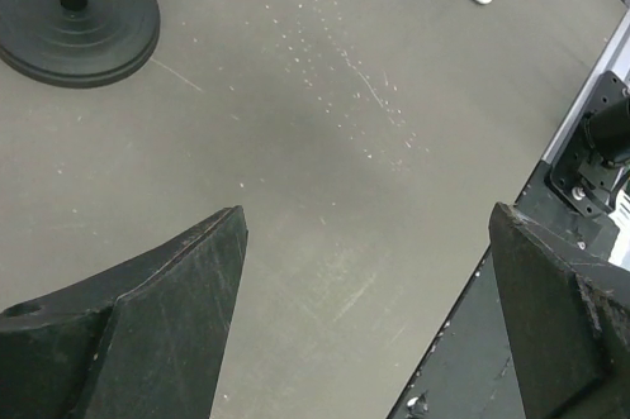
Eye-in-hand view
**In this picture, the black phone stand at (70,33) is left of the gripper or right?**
left

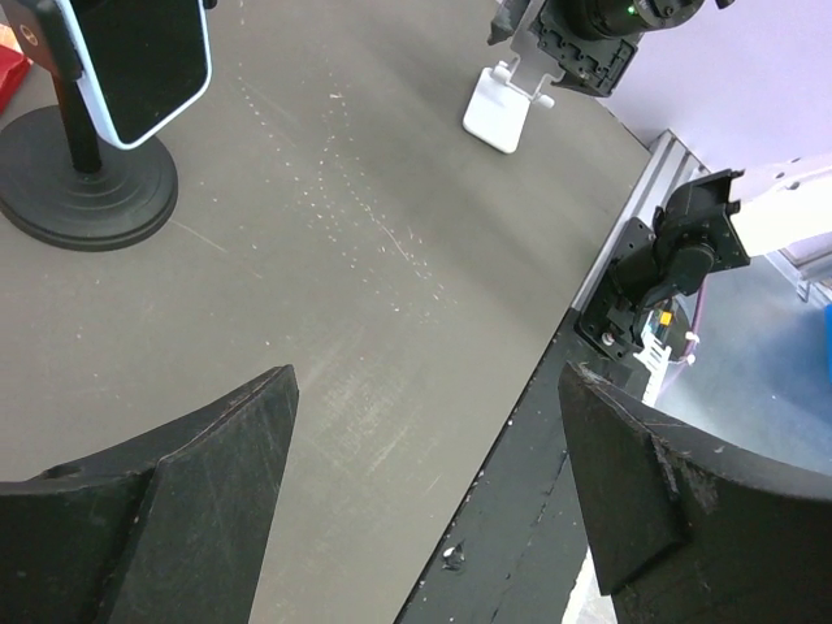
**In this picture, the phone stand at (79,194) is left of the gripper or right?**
left

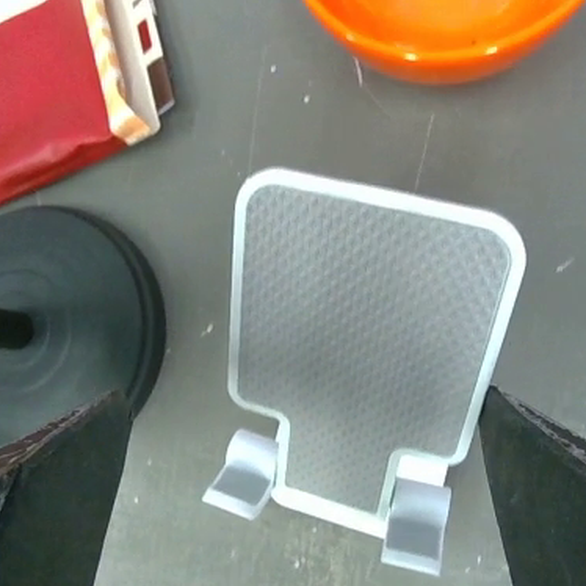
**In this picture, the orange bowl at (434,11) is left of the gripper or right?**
right

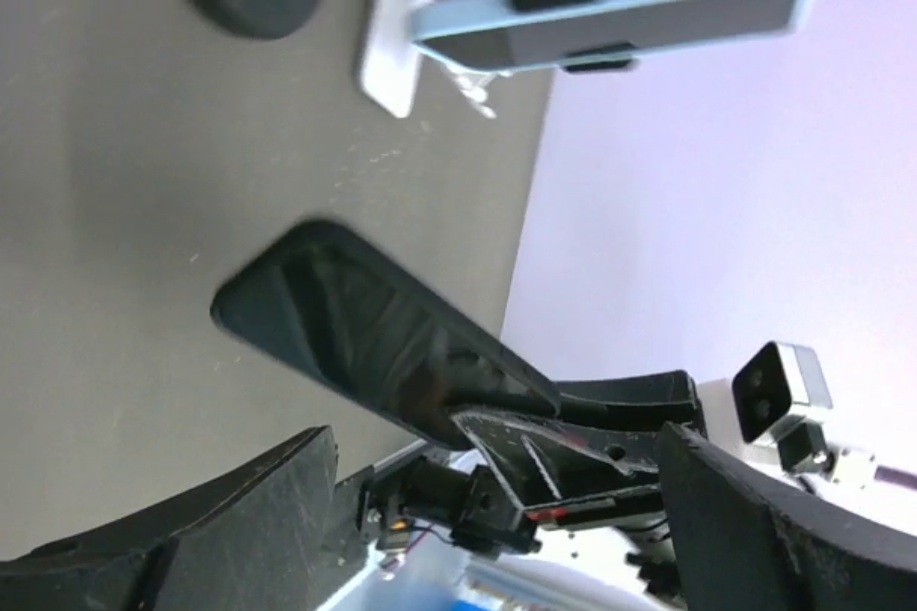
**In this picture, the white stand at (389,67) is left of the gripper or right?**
left

